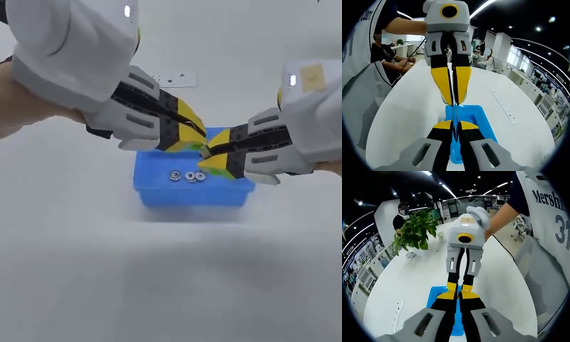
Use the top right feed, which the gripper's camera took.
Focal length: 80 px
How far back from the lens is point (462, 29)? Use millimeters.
107 mm

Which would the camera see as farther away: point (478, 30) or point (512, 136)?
point (478, 30)

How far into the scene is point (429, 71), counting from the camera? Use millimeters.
507 mm

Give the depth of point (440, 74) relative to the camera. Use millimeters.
91 mm

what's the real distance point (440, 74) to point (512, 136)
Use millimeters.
347 mm

